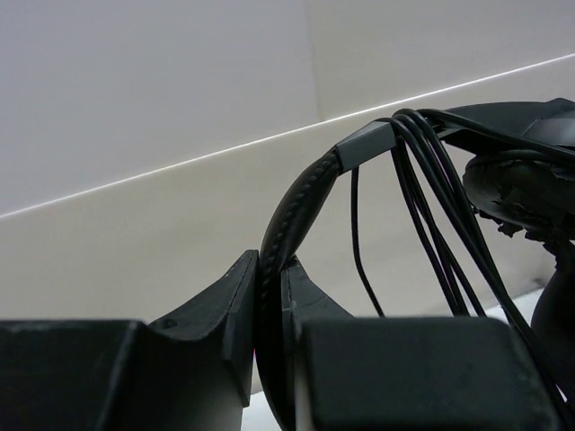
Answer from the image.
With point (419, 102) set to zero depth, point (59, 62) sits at -15.0 centimetres.
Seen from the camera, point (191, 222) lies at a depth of 55.2 centimetres.
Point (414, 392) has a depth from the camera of 3.2 centimetres.
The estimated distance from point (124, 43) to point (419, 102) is 45.1 centimetres.
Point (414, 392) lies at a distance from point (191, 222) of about 54.6 centimetres.
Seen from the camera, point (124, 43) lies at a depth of 44.6 centimetres.
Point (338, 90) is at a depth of 54.2 centimetres.
